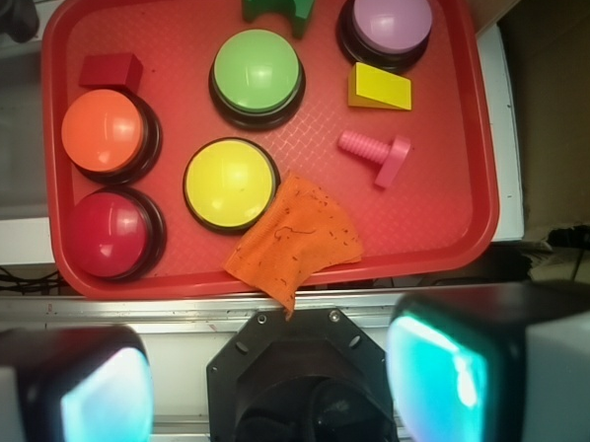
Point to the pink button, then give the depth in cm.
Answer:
[391, 16], 29.6 cm

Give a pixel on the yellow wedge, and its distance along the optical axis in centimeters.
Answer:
(379,87), 31.1 centimeters

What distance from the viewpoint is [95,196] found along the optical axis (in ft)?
0.894

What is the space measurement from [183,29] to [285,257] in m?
0.253

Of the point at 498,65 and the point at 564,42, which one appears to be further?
the point at 498,65

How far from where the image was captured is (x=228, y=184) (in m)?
0.280

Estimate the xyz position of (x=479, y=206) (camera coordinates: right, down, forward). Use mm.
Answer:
(180, -14, 321)

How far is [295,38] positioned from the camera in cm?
32.4

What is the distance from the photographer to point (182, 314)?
0.952ft

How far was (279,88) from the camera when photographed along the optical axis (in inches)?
11.36

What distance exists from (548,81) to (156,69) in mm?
381

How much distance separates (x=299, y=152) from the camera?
31.7 cm

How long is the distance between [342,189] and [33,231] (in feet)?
1.013

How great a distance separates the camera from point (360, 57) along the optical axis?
31.5 centimetres

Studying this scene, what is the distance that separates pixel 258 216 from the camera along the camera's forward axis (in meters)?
0.292

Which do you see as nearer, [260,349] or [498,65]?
[260,349]

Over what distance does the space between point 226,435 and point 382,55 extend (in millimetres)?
371

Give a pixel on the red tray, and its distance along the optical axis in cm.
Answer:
(465, 134), 33.2 cm

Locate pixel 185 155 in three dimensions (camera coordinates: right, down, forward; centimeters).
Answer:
(-10.5, -6.4, 30.9)

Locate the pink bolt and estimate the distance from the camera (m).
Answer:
(377,155), 0.307 m
